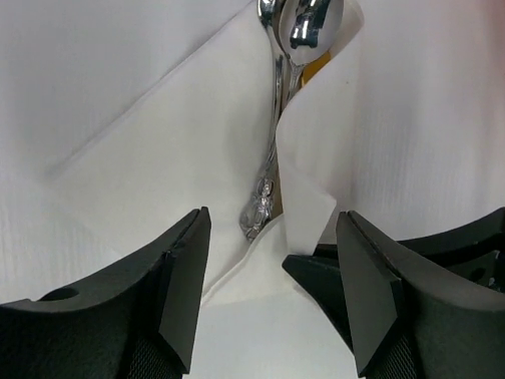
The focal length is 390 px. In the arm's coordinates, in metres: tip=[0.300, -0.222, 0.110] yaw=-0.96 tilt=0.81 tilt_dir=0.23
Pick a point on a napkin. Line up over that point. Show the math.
Napkin: pixel (185, 149)
Going straight down, the gripper lands at: (216, 185)
Gap right in the image ≈ -0.017 m
Gap up in the image ≈ 0.021 m
Image right, in the arm's axes = (cos(yaw), sin(yaw)) = (cos(-0.96), sin(-0.96)) = (0.574, -0.819)
Image up, in the arm's axes = (-sin(yaw), cos(yaw)) = (0.819, 0.574)
Move = gap right × image right + gap up × image up = -0.017 × (0.574, -0.819) + 0.021 × (0.819, 0.574) = (0.007, 0.026) m
Target = tip + move = (0.300, -0.222) + (0.007, 0.026) = (0.307, -0.196) m
Distance to move = √(0.007² + 0.026²) = 0.027 m
Already lined up (within 0.02 m)? 0.027 ≥ 0.02, so no
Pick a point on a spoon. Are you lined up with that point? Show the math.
Spoon: pixel (313, 9)
Going straight down, the gripper lands at: (216, 185)
Gap right in the image ≈ 0.047 m
Gap up in the image ≈ 0.097 m
Image right, in the arm's axes = (cos(yaw), sin(yaw)) = (cos(-0.96), sin(-0.96)) = (0.574, -0.819)
Image up, in the arm's axes = (-sin(yaw), cos(yaw)) = (0.819, 0.574)
Move = gap right × image right + gap up × image up = 0.047 × (0.574, -0.819) + 0.097 × (0.819, 0.574) = (0.106, 0.017) m
Target = tip + move = (0.300, -0.222) + (0.106, 0.017) = (0.406, -0.205) m
Distance to move = √(0.106² + 0.017²) = 0.107 m
Lined up (within 0.02 m)? 0.107 ≥ 0.02, so no
